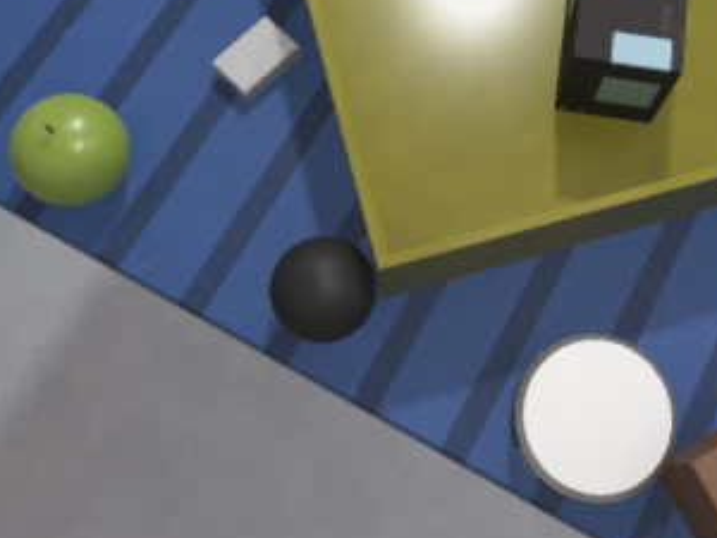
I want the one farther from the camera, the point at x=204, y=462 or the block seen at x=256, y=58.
My answer is the point at x=204, y=462.
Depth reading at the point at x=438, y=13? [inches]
Approximately 23.2 in.
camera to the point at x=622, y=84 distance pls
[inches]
It's roughly 20.4 in from the lens.
